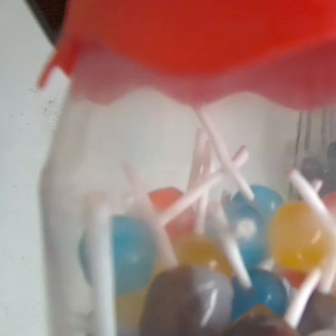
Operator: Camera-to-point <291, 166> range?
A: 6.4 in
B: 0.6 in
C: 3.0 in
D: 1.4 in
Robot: C
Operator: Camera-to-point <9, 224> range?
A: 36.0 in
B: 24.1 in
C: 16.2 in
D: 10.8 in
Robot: C
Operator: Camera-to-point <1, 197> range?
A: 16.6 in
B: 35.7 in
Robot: A
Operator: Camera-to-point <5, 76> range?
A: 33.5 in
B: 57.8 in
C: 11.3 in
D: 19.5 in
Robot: D
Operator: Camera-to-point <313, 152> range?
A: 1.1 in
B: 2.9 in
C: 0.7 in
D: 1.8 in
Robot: B
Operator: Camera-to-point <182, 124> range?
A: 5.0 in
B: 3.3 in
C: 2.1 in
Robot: B
